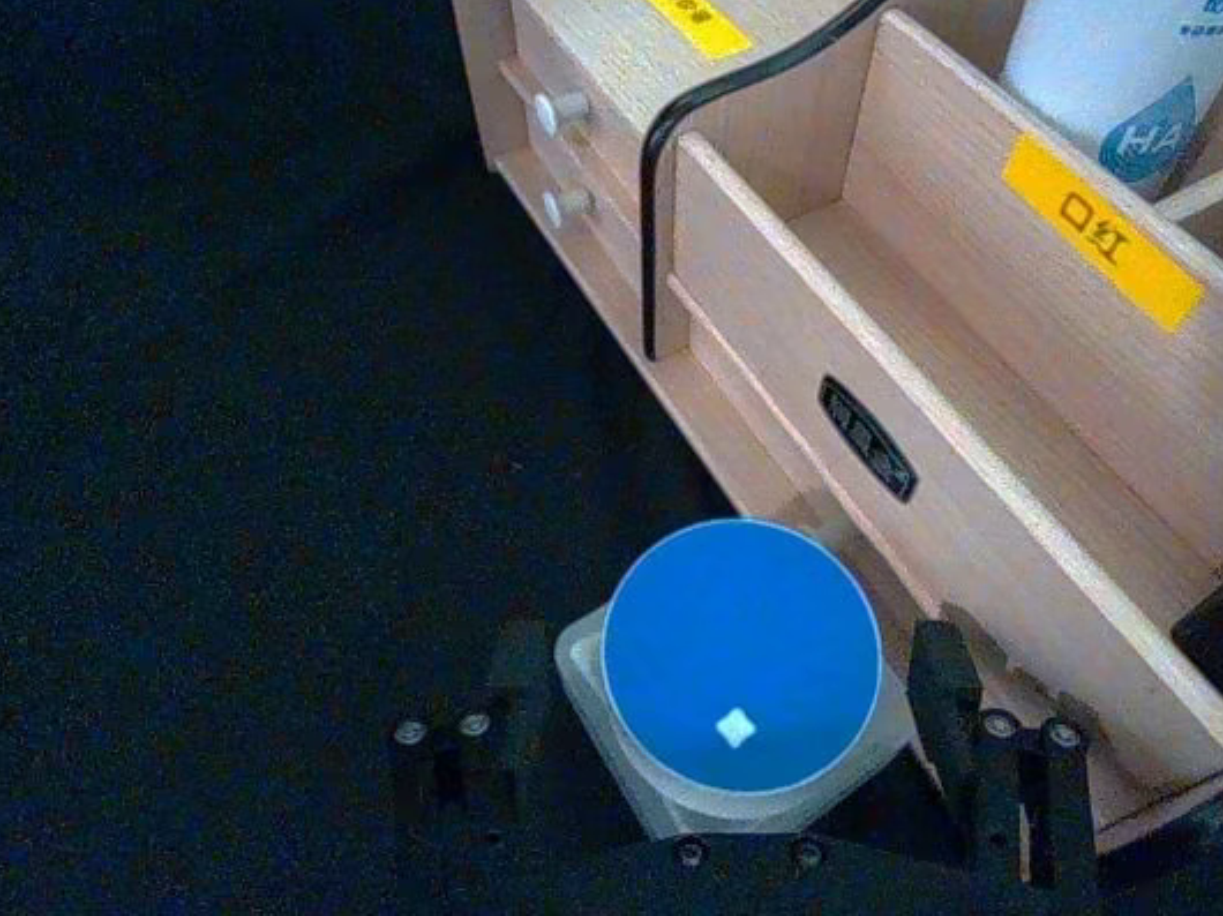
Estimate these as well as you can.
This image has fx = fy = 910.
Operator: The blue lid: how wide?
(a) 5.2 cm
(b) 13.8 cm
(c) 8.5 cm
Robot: a
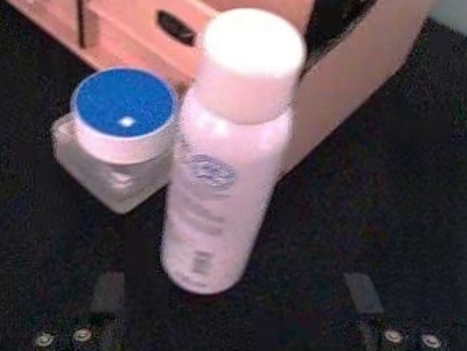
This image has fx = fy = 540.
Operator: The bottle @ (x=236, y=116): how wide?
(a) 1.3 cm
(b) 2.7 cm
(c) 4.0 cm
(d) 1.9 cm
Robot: c
